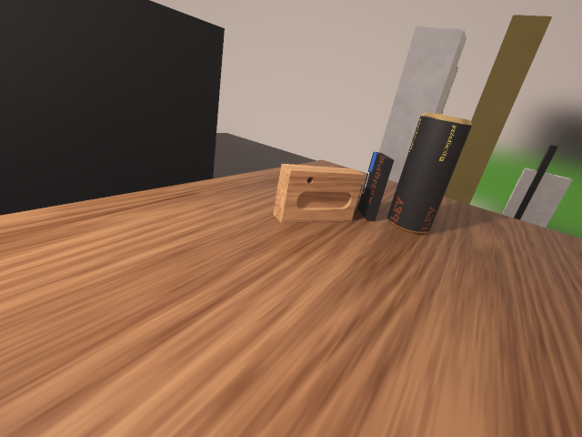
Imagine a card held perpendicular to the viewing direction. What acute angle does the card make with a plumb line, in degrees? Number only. 23
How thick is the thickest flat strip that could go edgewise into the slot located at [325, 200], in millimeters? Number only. 21
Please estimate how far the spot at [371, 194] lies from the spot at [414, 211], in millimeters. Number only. 53
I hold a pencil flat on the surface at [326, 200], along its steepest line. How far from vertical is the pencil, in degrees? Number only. 0
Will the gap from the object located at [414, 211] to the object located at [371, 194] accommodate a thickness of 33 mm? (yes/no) no
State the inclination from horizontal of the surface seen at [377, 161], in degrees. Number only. 89
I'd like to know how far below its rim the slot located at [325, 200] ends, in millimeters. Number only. 5
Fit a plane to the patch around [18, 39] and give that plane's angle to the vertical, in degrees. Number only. 0
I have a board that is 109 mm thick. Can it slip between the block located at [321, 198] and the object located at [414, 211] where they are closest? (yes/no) no
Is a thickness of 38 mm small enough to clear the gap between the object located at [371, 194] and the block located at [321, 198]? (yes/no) no
